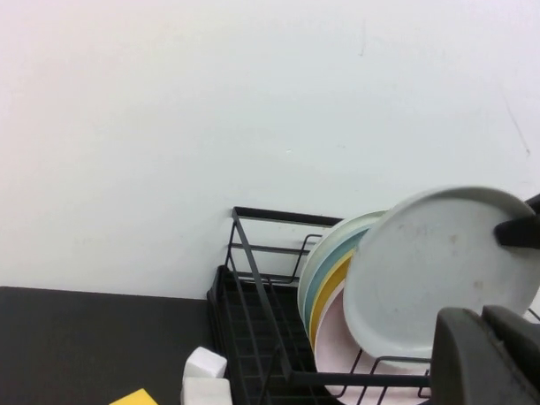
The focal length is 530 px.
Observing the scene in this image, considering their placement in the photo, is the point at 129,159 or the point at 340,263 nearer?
the point at 340,263

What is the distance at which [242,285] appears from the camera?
759 mm

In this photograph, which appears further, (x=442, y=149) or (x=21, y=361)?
(x=442, y=149)

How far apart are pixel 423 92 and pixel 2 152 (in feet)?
1.746

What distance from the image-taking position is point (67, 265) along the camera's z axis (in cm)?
70.0

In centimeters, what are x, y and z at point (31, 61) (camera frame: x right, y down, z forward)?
(-26.6, -15.8, 60.3)

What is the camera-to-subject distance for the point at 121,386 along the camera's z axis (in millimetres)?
557

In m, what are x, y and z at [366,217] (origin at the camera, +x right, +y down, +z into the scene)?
(0.108, 0.016, 0.598)

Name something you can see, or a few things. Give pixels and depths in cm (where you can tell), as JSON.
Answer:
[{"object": "rack", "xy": [254, 292]}, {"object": "plate", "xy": [439, 257], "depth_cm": 49.6}]

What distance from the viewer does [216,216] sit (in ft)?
2.364

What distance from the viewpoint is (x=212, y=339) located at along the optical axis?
66.4 cm

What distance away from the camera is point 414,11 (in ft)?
2.192

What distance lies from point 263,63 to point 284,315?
1.068ft

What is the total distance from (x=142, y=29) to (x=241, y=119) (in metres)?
0.155

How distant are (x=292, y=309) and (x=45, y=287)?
32.9 cm

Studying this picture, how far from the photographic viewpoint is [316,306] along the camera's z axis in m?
0.555

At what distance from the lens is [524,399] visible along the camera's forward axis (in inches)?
2.99
